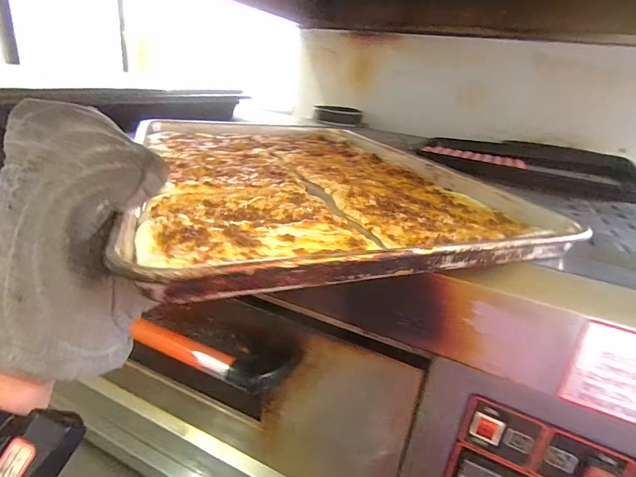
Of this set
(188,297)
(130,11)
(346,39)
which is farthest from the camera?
(130,11)

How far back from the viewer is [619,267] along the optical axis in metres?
0.345

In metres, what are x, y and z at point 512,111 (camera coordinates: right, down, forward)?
(0.576, -0.374, 1.105)

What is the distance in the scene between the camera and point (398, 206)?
0.415 meters

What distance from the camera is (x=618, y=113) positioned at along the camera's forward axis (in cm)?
96.1

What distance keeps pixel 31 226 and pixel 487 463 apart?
0.473 m

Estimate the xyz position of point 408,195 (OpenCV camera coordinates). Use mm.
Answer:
(111, -53, 464)

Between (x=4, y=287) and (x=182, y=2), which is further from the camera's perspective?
(x=182, y=2)

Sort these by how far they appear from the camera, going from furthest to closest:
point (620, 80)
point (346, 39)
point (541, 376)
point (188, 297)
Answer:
point (346, 39)
point (620, 80)
point (541, 376)
point (188, 297)

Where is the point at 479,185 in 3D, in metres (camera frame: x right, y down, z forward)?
(0.206, -0.067, 0.478)

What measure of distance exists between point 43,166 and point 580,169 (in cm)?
103.1

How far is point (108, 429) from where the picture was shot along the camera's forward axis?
75.2 centimetres

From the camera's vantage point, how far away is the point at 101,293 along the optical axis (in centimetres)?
26.0

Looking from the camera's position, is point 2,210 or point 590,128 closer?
point 2,210

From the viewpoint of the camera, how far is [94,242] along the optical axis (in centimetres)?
24.9

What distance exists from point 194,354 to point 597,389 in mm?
425

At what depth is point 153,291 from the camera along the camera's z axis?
0.747 ft

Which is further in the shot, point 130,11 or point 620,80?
point 130,11

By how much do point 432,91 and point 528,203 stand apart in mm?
888

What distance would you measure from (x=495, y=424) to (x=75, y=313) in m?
0.402

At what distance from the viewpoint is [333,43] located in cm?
121.2

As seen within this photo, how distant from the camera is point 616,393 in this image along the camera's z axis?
1.031 feet

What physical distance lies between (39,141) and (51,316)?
116 mm
